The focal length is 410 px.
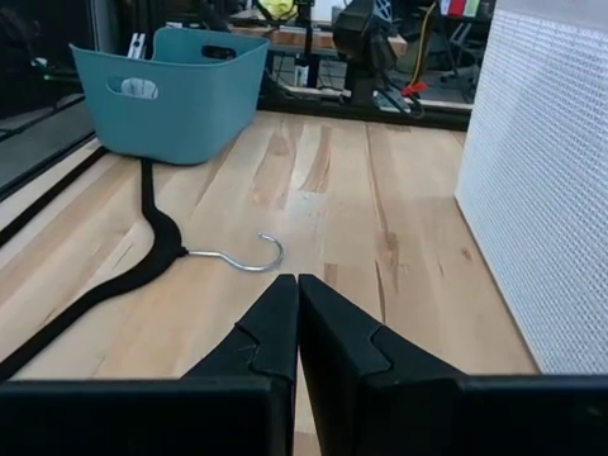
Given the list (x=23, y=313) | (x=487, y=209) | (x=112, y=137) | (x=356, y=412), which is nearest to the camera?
(x=356, y=412)

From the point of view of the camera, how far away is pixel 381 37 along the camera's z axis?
2.113 feet

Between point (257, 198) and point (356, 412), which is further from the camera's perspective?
point (257, 198)

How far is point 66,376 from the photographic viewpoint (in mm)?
229

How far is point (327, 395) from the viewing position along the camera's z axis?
0.260 ft

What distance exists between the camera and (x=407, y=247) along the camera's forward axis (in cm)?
38.7

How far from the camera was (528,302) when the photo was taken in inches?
11.65

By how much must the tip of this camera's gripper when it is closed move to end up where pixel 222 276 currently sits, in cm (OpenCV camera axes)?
(-6.5, 2.0, 21.0)

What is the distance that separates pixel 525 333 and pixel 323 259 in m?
0.155

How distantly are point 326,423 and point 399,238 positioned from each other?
0.330 metres

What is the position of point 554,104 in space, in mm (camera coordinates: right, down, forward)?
(160, -80, 280)

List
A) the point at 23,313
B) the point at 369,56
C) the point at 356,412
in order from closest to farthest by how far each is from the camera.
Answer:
the point at 356,412, the point at 23,313, the point at 369,56

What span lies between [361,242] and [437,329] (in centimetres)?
11.0

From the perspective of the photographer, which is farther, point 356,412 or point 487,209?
point 487,209

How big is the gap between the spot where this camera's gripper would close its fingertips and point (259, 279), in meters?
0.216

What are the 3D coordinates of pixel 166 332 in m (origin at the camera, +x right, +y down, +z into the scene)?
(-0.091, 0.069, 0.267)

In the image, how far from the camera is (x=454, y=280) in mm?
352

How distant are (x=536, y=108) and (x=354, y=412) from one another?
0.306m

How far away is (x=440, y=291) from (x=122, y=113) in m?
0.370

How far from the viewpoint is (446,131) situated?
68.8 cm

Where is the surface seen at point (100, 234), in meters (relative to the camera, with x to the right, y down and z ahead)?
(-0.178, 0.006, 0.347)

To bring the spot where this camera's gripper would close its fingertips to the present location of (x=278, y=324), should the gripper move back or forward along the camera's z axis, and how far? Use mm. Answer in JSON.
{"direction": "back", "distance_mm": 34}

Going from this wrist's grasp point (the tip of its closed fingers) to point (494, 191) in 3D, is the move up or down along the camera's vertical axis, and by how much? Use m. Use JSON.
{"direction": "up", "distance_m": 0.049}

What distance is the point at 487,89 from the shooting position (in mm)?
400

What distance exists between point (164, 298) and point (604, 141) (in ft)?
0.925

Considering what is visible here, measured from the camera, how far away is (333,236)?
390mm

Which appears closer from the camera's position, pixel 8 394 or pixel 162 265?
pixel 8 394
